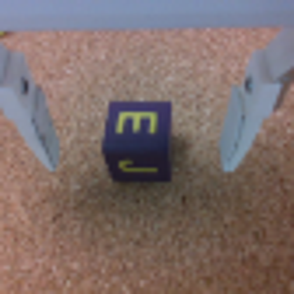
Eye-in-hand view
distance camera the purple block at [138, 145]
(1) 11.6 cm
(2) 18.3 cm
2
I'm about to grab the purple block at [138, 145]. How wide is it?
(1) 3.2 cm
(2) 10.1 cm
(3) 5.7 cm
1
